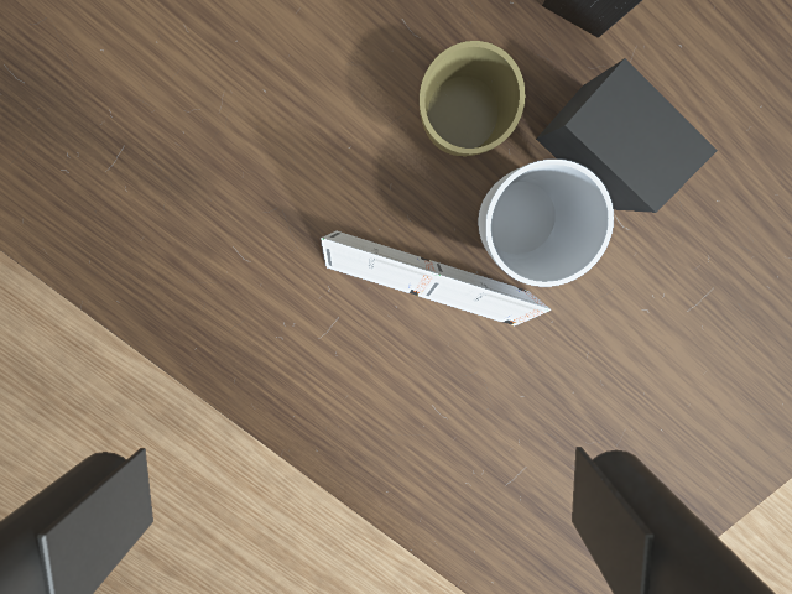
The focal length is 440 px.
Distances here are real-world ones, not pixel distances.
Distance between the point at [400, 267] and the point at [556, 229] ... 0.093 m
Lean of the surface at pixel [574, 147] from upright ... 0 deg
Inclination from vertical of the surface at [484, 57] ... 2 deg
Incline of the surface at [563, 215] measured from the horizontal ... 80 deg
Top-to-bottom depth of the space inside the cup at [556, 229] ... 0.056 m
